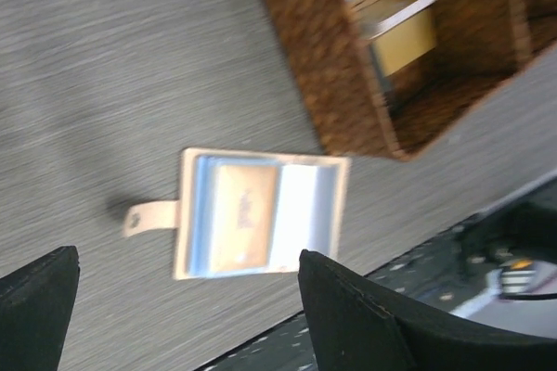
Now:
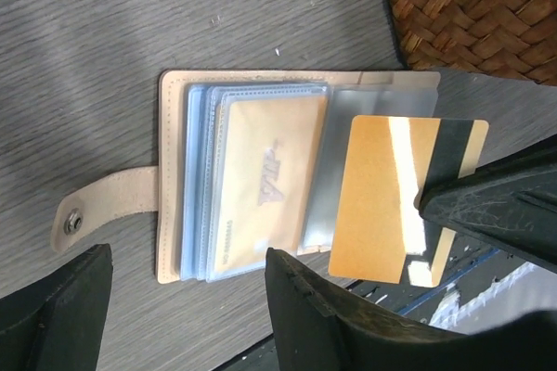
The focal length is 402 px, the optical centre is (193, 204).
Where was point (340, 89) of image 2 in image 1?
[284, 164]
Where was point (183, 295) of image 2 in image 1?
[190, 292]
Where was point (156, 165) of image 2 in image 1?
[178, 200]
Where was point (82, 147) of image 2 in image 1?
[140, 185]
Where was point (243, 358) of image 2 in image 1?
[230, 356]
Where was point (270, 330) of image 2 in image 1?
[254, 334]
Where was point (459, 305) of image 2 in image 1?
hidden
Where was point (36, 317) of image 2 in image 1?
on the gripper
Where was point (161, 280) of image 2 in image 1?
[177, 277]
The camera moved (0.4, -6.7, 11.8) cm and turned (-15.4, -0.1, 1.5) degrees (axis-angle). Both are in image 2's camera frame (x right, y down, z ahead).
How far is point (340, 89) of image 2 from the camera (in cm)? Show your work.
Match in image 1: (284, 164)
Lens distortion: small
Without the rotation = (284, 164) rotated by (15.4, 0.1, -1.5) degrees = (288, 46)
Parallax in x = 288 - 340 = -52 px
Pixels from centre = 288 - 193 = 95 px
Depth = (focal length * move right - pixels from centre * move ahead) / parallax = (402 * 0.4 - 95 * 11.8) / (-52) = (160.8 - 1121) / (-52) = -960.2 / (-52) = 18.5 cm
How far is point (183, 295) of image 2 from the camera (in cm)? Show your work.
Match in image 1: (190, 292)
Lens distortion: small
Without the rotation = (190, 292) rotated by (15.4, 0.1, -1.5) degrees = (192, 183)
Parallax in y = 183 - 295 = -112 px
Pixels from centre = 183 - 204 = -21 px
Depth = (focal length * move down - pixels from centre * move ahead) / parallax = (402 * (-6.7) - (-21) * 11.8) / (-112) = (-2693.4 - (-247.8)) / (-112) = -2445.6 / (-112) = 21.8 cm
